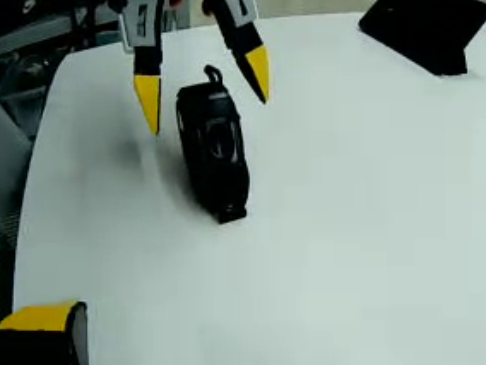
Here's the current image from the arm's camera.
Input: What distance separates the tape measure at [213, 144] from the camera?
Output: Roughly 26.5 centimeters
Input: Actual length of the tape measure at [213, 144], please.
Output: Roughly 11.1 centimeters
